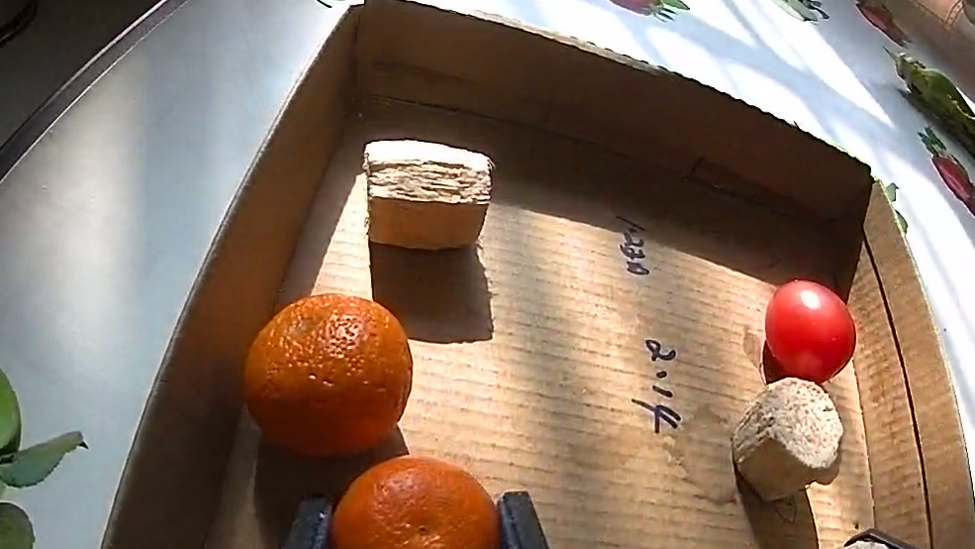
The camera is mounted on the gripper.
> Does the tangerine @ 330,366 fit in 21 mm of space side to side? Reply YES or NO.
NO
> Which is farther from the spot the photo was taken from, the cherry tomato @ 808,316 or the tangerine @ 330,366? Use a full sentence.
Given the cherry tomato @ 808,316 and the tangerine @ 330,366, the farther one from the lens is the cherry tomato.
